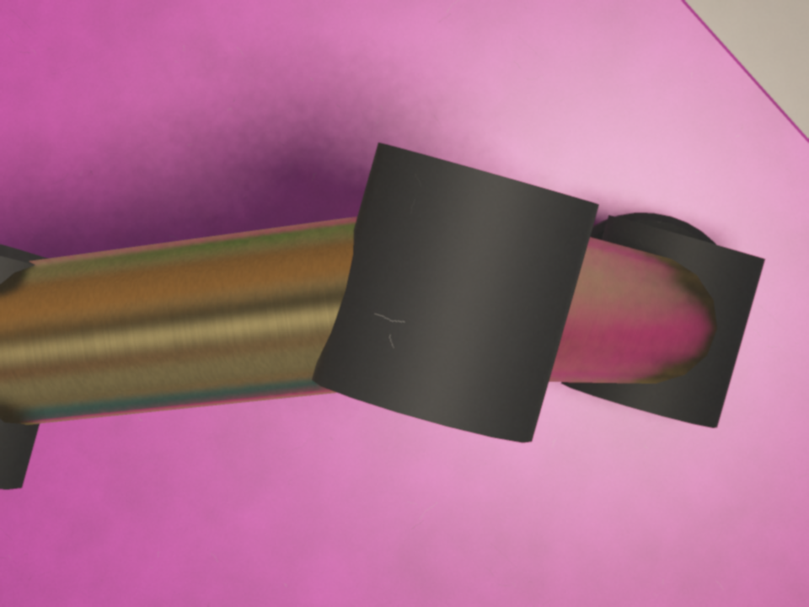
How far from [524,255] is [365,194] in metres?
0.068

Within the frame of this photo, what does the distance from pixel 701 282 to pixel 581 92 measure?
24.6cm

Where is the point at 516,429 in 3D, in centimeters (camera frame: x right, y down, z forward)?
(3.9, 4.4, 107.8)

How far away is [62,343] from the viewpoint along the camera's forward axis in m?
1.147

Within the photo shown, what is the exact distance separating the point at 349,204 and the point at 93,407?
580mm

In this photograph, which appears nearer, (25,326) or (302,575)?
(25,326)

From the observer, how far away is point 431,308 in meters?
1.059

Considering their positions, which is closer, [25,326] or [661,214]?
[25,326]

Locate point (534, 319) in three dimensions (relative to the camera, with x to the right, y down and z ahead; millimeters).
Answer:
(46, 6, 1071)

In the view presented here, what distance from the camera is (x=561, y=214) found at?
1.068 metres

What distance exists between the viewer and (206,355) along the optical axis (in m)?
1.118

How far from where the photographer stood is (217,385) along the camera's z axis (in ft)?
3.697

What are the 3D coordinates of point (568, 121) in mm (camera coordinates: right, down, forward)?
(92, -102, 1722)

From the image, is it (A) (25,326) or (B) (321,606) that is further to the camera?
(B) (321,606)

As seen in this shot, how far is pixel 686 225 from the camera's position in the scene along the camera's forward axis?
1.691 m

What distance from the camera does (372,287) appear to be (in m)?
1.071

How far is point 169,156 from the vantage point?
1726mm

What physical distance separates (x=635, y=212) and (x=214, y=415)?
0.264 metres

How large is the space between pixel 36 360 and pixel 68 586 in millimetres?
602

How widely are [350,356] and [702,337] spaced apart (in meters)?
0.437

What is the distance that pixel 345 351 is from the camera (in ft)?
3.528
